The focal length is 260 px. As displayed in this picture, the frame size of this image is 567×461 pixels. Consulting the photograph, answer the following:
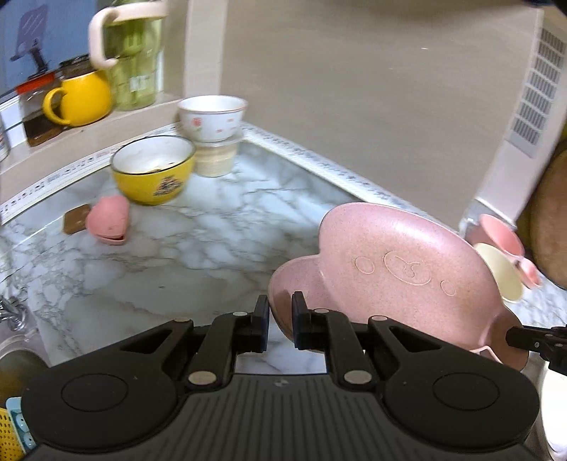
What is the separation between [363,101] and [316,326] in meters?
0.31

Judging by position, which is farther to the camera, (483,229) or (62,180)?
(483,229)

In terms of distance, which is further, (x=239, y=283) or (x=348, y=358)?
(x=239, y=283)

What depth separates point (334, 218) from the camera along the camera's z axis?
23.3 centimetres

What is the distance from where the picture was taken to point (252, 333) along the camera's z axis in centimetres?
9.8

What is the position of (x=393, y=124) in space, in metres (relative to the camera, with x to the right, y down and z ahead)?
(0.146, -0.143, 0.298)

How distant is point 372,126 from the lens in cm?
31.9

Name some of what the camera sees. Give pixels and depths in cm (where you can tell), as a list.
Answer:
- marble counter (198, 255): 31.8 cm
- pink bear-shaped plate (400, 279): 21.8 cm
- yellow bowl (152, 170)

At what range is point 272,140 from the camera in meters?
0.44

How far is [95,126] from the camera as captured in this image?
0.31 meters

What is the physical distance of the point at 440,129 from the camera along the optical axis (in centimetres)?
25.9

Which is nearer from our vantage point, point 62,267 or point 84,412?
point 84,412

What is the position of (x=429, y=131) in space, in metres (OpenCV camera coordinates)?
(0.183, -0.128, 0.270)

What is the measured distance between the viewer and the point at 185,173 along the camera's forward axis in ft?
1.16

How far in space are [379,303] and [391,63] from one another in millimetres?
278

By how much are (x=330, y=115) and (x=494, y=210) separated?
1.354ft

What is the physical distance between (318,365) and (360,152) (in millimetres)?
281

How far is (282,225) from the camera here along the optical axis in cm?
37.9
